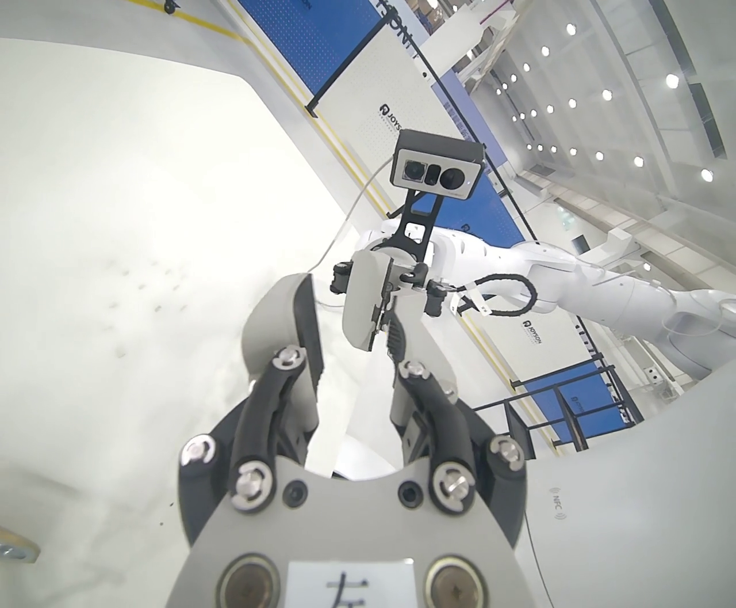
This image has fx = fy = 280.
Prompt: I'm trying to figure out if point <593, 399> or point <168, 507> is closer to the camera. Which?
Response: point <168, 507>

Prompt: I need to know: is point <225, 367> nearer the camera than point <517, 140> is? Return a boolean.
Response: true

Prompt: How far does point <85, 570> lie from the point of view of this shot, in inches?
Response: roughly 5.8 inches

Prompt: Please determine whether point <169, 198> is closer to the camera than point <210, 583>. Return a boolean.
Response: false

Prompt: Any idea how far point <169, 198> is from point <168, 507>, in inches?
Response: roughly 12.1 inches

